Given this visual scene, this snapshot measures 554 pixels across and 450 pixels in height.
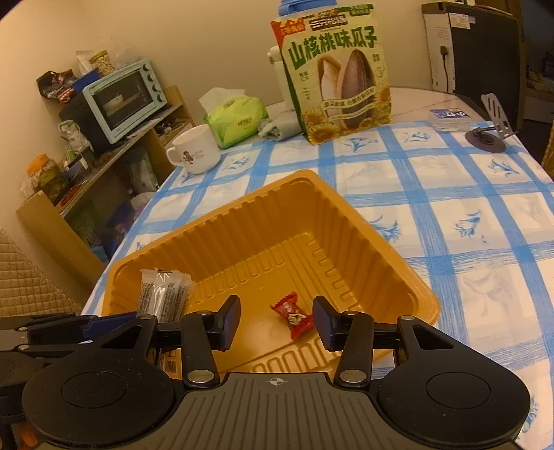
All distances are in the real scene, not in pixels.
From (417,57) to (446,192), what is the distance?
0.941 m

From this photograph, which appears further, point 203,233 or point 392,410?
point 203,233

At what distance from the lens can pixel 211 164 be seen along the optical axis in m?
0.504

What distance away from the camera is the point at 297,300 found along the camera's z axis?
248mm

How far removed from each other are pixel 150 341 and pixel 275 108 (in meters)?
0.733

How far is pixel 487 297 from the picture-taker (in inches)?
7.11

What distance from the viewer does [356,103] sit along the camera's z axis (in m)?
0.413

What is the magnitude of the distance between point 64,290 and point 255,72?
1299 millimetres

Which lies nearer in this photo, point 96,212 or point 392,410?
point 392,410

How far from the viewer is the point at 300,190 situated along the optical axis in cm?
28.3

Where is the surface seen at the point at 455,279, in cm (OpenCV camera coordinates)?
(17.4, 3.9, 20.7)

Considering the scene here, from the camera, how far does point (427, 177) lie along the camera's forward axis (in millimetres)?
315

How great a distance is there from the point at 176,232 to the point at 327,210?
0.544 ft

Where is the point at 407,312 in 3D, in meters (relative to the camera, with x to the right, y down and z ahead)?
(0.090, 0.051, 0.158)

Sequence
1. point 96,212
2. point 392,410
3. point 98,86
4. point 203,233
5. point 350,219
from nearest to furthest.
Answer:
point 392,410
point 350,219
point 203,233
point 98,86
point 96,212

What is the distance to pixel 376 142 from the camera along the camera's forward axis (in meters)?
0.414

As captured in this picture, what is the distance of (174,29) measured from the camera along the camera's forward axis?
85.0 cm
